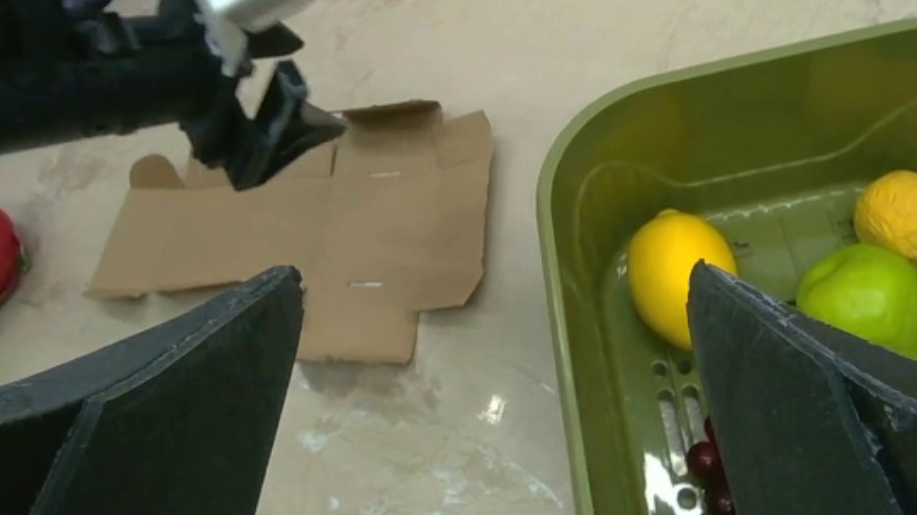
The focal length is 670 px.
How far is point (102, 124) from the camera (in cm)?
31.6
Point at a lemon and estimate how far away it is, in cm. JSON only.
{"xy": [675, 242], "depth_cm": 40.2}
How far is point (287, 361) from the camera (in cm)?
13.9
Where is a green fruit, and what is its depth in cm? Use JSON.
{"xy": [863, 289], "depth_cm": 35.7}
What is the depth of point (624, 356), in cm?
43.1
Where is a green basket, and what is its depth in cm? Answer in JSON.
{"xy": [765, 141], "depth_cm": 41.7}
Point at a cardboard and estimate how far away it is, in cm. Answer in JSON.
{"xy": [379, 213], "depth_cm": 57.4}
